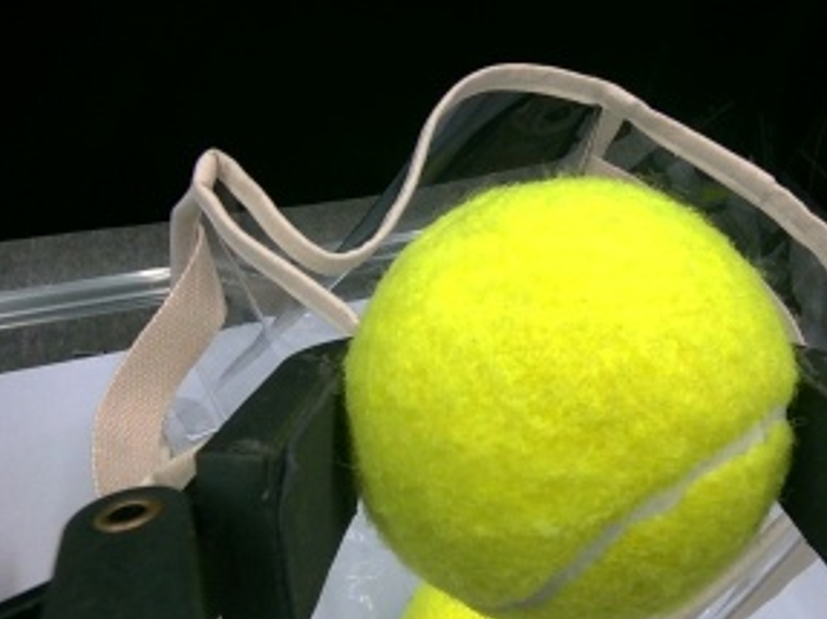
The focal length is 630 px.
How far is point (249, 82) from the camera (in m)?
1.16
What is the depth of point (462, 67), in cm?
123.8
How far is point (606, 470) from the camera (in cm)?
7.1
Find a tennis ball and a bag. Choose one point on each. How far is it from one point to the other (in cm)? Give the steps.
Tennis ball: at (571, 369), depth ≈ 7.0 cm
Bag: at (275, 280), depth ≈ 20.8 cm
Offset across the image ≈ 8.8 cm
Depth offset = 20.8 − 7.0 = 13.8 cm
Total distance = √(offset across the image² + depth offset²) = √(8.8² + 13.8²) = 16.4 cm
